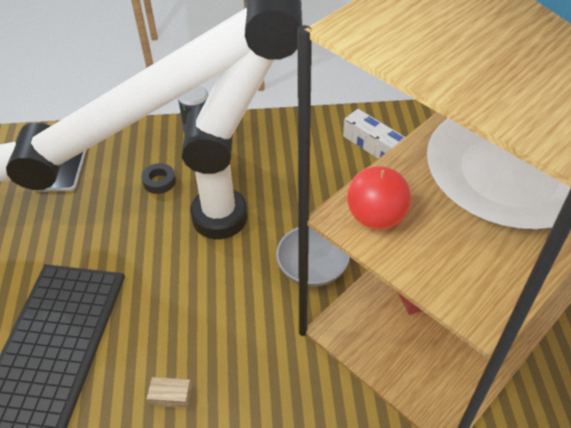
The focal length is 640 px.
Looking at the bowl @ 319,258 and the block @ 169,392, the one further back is the bowl.
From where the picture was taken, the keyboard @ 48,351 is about 94 centimeters away.
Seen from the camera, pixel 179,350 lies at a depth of 96 centimeters.
